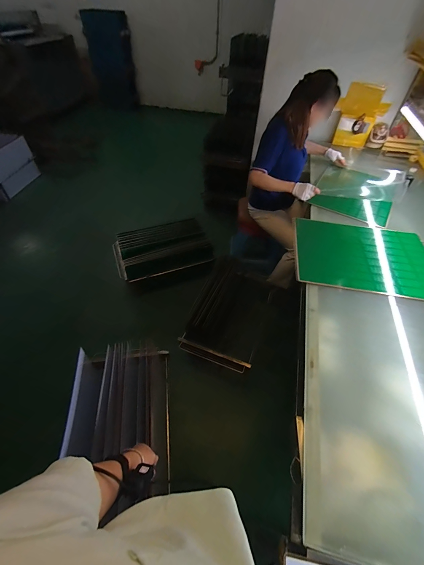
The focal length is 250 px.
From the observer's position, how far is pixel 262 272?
1727mm

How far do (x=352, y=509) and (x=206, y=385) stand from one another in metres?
0.706

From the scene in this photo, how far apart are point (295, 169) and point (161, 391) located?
1291 mm

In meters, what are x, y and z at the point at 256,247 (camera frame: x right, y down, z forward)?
(0.293, -0.231, 1.685)

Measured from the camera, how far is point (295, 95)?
119.1 centimetres

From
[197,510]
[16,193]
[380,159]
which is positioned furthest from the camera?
[16,193]

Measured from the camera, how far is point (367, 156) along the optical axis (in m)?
1.728

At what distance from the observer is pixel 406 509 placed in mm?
570

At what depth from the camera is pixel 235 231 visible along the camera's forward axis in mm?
1652

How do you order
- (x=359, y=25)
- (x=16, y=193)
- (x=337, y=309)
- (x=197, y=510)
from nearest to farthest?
1. (x=197, y=510)
2. (x=337, y=309)
3. (x=359, y=25)
4. (x=16, y=193)

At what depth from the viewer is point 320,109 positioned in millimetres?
1207

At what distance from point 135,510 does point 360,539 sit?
1.558 ft

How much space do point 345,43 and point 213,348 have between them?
6.147 ft

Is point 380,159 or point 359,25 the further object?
point 380,159

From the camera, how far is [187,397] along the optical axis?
115.4cm

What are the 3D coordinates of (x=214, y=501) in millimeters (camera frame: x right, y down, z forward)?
(4, 342, 395)

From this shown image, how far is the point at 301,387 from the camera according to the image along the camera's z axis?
0.712 metres

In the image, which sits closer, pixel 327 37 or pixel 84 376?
pixel 84 376

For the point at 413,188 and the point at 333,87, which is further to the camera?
the point at 413,188

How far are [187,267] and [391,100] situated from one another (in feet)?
5.265

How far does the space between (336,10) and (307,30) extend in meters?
0.150

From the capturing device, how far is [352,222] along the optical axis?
1.189 metres

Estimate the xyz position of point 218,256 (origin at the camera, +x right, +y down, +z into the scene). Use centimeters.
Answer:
(4.6, -17.4, 167.1)
